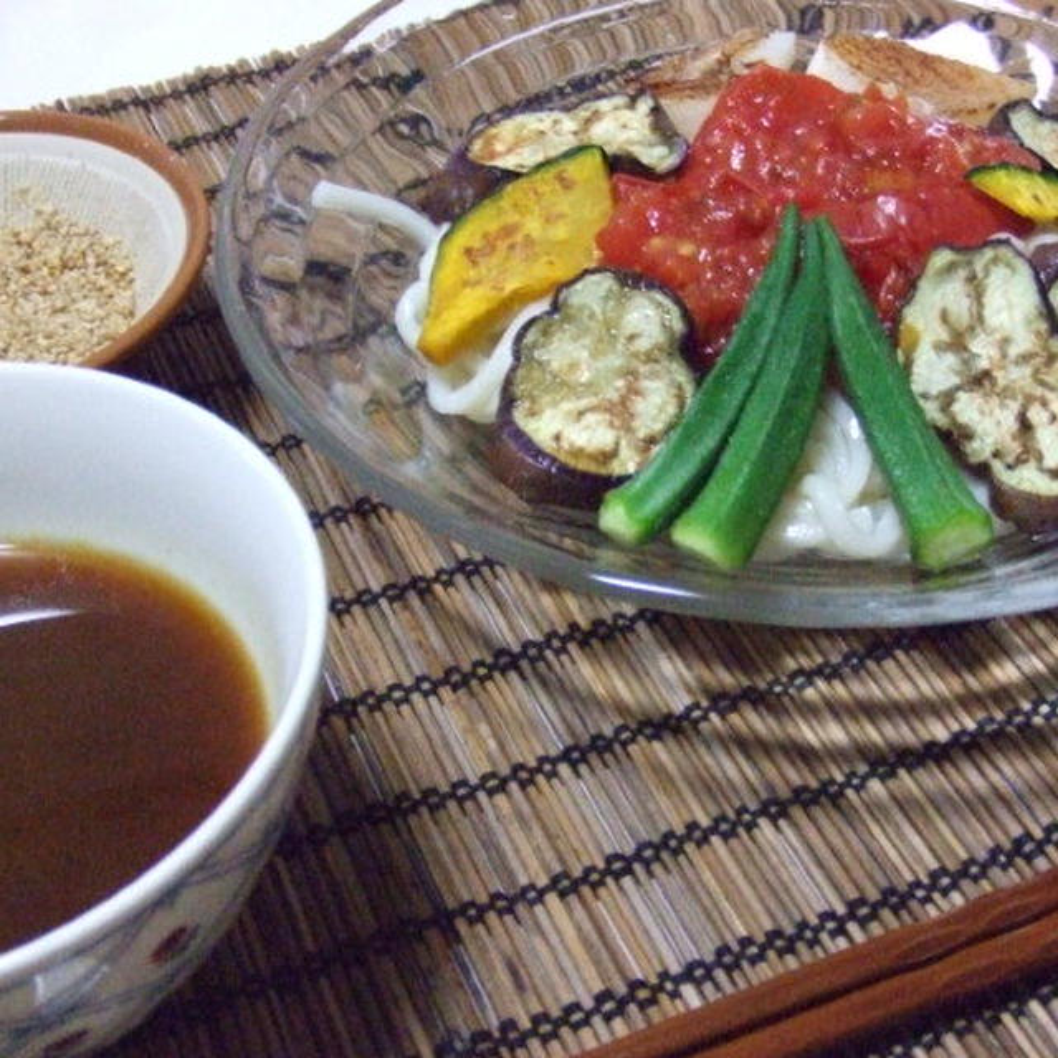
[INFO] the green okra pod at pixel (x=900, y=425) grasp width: 14 mm
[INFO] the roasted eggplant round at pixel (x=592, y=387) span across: 41 mm
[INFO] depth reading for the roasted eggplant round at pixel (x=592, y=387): 518 mm
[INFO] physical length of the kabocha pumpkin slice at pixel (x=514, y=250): 65 mm
